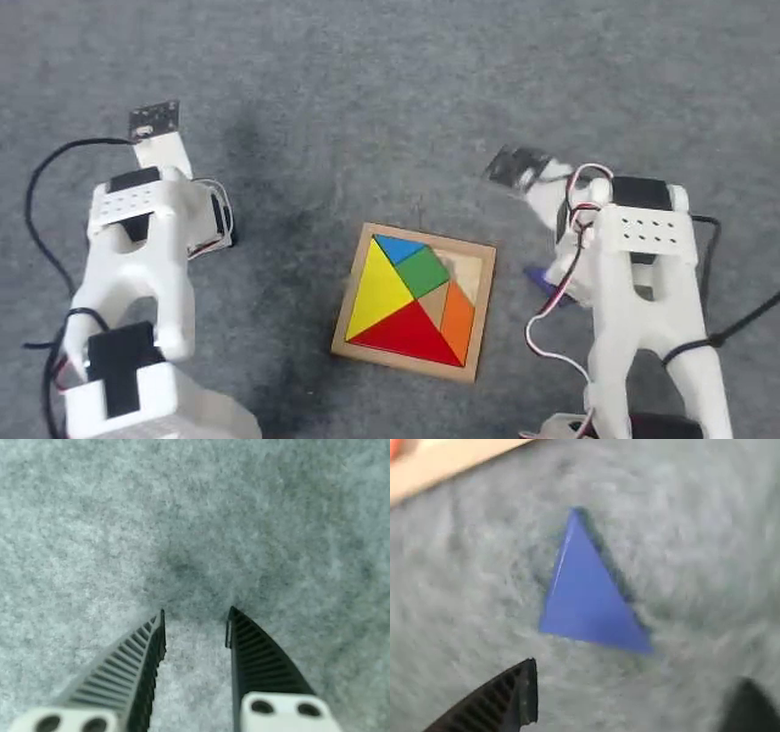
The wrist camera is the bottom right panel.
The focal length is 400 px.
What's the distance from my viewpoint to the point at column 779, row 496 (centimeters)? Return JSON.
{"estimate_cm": 16}
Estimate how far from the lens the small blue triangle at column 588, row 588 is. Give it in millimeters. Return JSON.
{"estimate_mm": 158}
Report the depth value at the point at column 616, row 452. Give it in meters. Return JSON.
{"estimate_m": 0.15}
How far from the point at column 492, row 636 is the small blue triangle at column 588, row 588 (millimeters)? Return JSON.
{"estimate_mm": 46}
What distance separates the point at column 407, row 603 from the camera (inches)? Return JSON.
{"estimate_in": 6}
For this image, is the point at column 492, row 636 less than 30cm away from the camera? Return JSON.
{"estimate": true}
